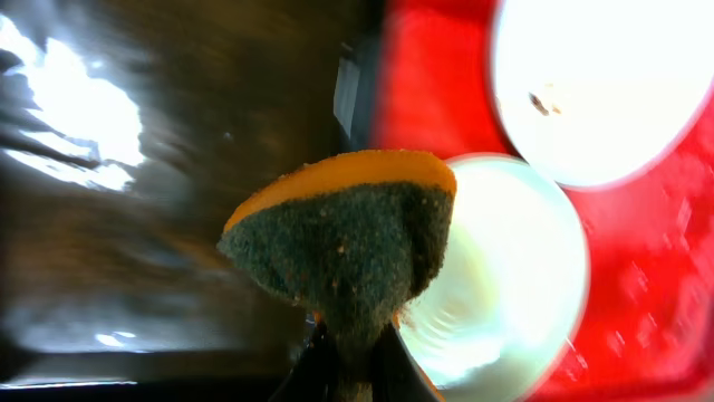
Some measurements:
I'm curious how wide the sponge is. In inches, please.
1.9 in.

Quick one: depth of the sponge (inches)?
3.0 in.

